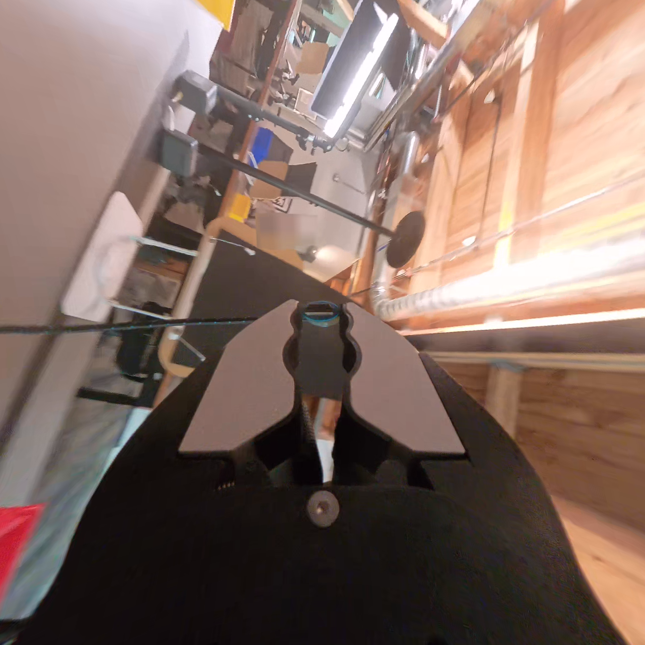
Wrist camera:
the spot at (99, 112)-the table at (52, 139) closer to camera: the table at (52, 139)
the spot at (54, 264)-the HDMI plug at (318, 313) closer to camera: the HDMI plug at (318, 313)
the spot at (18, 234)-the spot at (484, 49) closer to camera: the spot at (18, 234)
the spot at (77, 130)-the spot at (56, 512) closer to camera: the spot at (77, 130)
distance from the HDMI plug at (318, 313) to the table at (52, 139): 40 cm
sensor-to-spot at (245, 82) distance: 326 cm
